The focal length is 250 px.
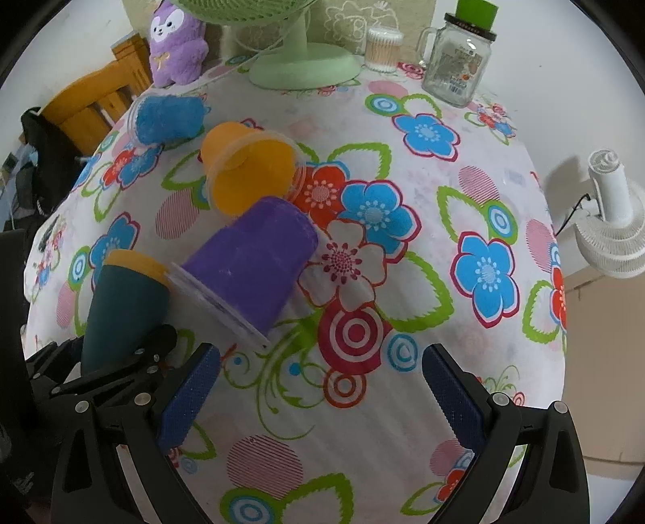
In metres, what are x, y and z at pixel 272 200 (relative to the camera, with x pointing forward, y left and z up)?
(0.148, 0.030, 0.047)

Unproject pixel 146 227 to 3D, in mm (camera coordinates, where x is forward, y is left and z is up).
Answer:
(204, 178, 50)

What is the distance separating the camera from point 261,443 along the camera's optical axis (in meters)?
0.146

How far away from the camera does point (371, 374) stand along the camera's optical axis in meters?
0.162

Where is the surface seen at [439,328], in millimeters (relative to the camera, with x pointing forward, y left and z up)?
(170, -90, -39)

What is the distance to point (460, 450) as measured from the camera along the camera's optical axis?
138 millimetres

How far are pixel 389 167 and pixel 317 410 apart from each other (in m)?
0.217

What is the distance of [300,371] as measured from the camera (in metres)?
0.163

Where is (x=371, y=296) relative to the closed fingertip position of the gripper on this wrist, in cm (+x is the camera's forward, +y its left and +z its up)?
(5.0, -3.6, 2.2)

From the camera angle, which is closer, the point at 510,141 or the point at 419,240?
the point at 419,240

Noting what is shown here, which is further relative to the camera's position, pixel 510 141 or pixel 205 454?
pixel 510 141

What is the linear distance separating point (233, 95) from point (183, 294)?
0.288 metres

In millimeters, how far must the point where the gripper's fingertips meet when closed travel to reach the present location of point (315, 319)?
46

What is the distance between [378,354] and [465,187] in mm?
187

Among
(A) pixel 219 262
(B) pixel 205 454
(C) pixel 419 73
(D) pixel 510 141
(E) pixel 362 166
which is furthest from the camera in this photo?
(C) pixel 419 73

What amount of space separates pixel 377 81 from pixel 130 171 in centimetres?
36.9

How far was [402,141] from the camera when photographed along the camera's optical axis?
0.230m

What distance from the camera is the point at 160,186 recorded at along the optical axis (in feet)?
0.723

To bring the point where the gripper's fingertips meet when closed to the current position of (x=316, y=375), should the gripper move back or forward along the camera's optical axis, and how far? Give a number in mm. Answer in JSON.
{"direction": "forward", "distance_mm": 33}

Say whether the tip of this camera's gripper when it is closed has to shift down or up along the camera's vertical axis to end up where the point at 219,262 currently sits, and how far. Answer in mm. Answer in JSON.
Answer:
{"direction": "up", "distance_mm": 43}

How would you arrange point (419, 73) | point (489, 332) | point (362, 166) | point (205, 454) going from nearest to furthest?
point (205, 454)
point (489, 332)
point (362, 166)
point (419, 73)

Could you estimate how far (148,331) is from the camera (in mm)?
137

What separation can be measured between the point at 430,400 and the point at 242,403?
137 millimetres

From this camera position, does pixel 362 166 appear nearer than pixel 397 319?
No

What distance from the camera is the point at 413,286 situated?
0.180 metres

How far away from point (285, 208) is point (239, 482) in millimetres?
205

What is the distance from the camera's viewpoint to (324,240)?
194 mm
